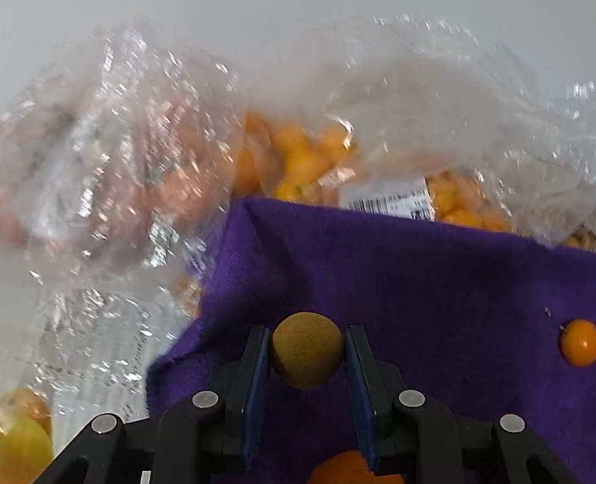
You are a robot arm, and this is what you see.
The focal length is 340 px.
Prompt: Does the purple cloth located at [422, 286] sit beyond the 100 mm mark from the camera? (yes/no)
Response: yes

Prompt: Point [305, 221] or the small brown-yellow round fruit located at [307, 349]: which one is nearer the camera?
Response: small brown-yellow round fruit located at [307, 349]

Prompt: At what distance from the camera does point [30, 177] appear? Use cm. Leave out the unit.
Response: 14.7

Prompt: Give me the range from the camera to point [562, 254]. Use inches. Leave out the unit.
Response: 7.4

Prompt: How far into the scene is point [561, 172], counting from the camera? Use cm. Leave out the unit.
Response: 19.5

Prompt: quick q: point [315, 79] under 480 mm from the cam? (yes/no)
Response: yes

